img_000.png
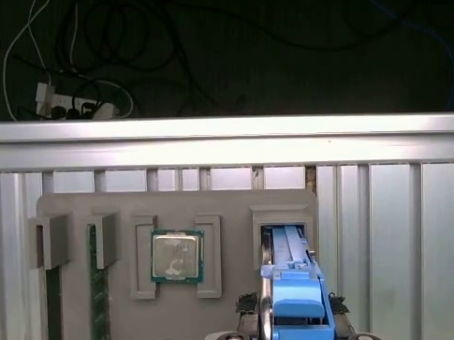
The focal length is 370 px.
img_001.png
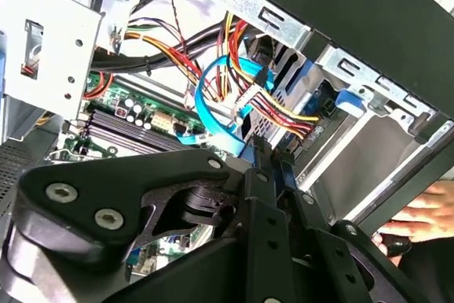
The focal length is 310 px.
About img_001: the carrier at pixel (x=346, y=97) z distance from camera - 18 centimetres
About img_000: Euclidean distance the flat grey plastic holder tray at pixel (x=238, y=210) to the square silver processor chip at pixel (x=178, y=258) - 5 centimetres
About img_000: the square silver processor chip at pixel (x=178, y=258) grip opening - 4 centimetres
